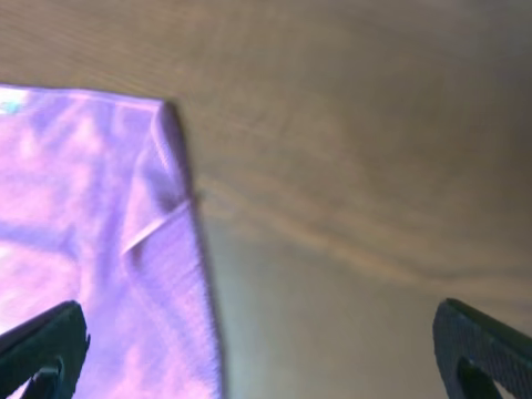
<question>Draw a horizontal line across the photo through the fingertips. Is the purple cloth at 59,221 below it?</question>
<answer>no</answer>
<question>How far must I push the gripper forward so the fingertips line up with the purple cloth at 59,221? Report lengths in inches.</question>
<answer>around 7.7 in</answer>
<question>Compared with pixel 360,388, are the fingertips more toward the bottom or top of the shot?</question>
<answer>top</answer>
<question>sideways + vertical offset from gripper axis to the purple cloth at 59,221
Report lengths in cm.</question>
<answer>left: 16.7 cm; down: 7.3 cm</answer>
